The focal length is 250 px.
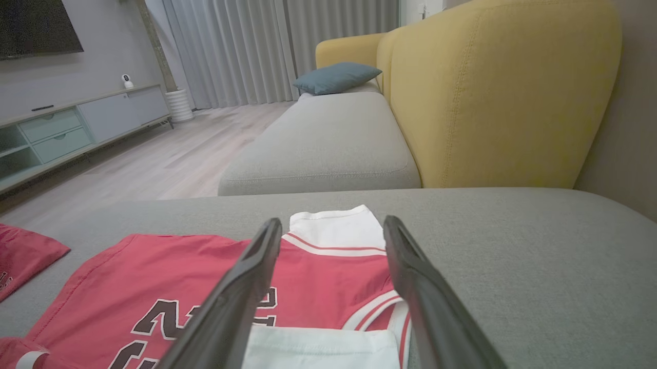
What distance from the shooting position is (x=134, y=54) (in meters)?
2.806

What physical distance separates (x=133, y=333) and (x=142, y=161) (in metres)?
2.250

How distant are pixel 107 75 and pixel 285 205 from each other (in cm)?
329.0

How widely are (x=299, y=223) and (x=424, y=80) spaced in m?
0.526

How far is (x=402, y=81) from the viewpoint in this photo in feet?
3.306

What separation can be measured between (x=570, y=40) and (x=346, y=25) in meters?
3.429

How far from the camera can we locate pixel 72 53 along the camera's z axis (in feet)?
7.087

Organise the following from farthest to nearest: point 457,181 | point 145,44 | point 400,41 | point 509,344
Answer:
point 145,44 → point 400,41 → point 457,181 → point 509,344

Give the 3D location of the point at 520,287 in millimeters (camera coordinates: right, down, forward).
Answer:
(198, 86, 257)

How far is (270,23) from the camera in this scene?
322.7 cm

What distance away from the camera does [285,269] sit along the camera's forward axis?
0.299 m

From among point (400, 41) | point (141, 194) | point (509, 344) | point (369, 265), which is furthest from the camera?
point (141, 194)

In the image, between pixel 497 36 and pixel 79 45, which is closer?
pixel 497 36

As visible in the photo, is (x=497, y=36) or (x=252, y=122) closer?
(x=497, y=36)

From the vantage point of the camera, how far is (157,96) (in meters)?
2.707

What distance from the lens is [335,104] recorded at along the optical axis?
48.50 inches

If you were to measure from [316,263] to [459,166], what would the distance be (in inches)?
16.07

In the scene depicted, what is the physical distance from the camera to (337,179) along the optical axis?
64.2 cm

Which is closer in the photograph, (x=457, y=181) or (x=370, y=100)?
(x=457, y=181)

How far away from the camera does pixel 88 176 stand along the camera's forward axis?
1.868 meters

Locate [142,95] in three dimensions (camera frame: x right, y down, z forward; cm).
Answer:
(-190.0, -112.3, 251.1)

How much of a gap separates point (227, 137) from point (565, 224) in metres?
2.477

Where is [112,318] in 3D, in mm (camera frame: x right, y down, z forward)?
(-243, 127, 274)
